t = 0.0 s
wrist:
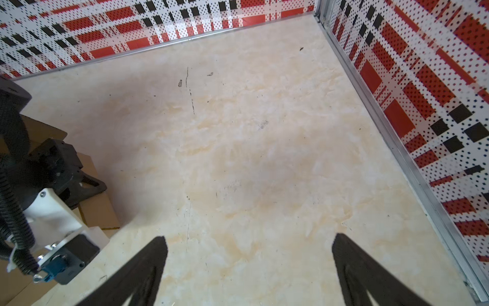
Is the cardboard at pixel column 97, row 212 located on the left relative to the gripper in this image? Yes.
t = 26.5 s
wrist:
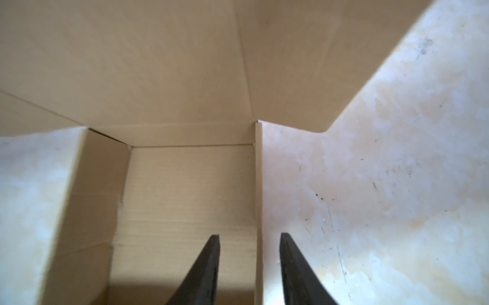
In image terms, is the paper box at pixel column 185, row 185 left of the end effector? Yes.
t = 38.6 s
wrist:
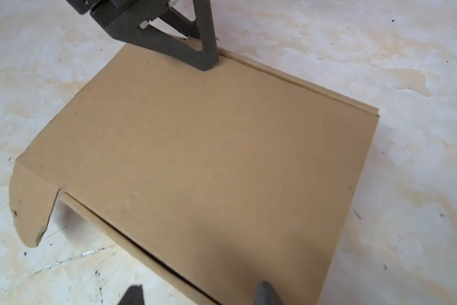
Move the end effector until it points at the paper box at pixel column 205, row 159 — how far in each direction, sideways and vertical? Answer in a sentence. Jog 0.8 cm to the right and 0.0 cm up.
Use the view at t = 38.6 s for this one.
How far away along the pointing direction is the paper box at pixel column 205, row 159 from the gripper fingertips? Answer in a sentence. It's 9.2 cm.
